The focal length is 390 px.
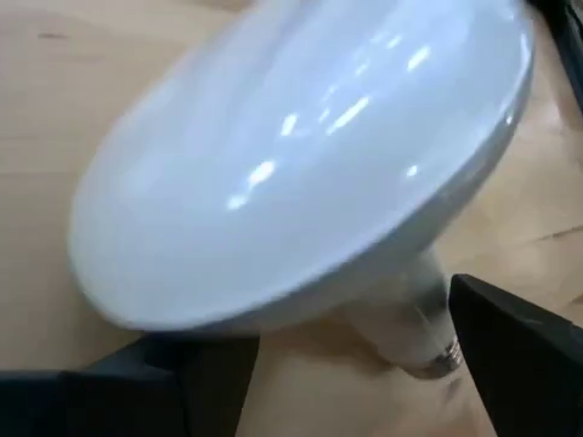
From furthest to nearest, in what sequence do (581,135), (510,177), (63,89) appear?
1. (581,135)
2. (510,177)
3. (63,89)

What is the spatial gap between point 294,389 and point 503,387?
60mm

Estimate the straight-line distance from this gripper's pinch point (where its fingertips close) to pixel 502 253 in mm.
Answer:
144

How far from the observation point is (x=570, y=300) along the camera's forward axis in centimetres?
24.9

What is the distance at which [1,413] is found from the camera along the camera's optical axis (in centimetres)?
3.6

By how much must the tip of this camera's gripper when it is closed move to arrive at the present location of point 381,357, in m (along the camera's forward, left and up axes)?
(0.031, -0.014, -0.030)

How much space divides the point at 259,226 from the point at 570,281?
0.28 meters

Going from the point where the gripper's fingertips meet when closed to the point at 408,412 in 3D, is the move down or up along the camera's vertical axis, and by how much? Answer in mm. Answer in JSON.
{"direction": "down", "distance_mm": 51}

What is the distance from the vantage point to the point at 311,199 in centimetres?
6.3

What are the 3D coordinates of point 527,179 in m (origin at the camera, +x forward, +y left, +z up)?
(0.261, -0.165, 0.028)

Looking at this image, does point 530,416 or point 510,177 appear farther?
point 510,177

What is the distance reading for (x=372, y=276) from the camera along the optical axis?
0.07m

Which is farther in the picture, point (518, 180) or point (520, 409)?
point (518, 180)

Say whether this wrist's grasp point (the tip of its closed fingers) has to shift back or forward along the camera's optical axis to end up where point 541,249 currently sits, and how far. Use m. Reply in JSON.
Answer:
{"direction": "forward", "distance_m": 0.136}

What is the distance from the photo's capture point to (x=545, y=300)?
22.8cm

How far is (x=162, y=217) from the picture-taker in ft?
0.23

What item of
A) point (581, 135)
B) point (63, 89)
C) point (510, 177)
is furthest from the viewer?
point (581, 135)

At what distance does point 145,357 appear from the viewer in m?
0.06

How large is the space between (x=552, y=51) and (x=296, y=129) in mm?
454

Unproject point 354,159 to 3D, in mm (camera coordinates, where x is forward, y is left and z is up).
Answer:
(64, -10, 10)

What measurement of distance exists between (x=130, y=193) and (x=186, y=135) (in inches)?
0.59

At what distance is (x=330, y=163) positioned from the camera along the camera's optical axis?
0.211 ft

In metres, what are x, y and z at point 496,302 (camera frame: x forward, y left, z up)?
(0.081, -0.044, -0.018)

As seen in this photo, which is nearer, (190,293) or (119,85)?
(190,293)

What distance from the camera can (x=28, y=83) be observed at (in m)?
0.10

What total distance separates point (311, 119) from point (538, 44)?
421 mm
